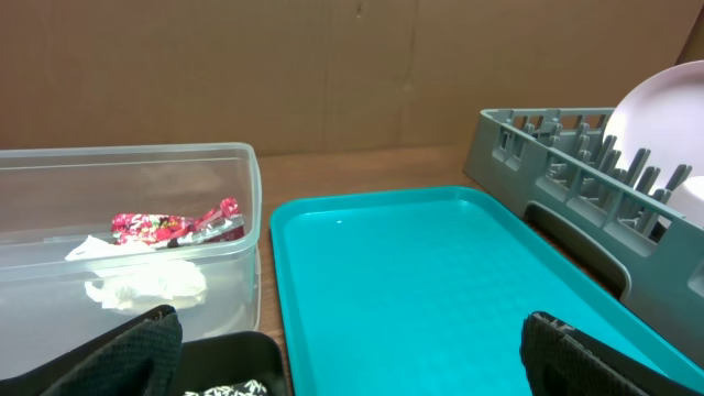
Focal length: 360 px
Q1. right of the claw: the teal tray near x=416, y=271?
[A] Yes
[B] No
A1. [A]

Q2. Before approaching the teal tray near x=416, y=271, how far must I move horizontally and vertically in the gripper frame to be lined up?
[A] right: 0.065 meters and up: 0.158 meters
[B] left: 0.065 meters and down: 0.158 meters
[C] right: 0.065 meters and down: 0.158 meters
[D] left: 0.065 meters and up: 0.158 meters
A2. [C]

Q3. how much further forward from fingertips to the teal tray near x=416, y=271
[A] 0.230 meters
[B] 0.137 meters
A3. [A]

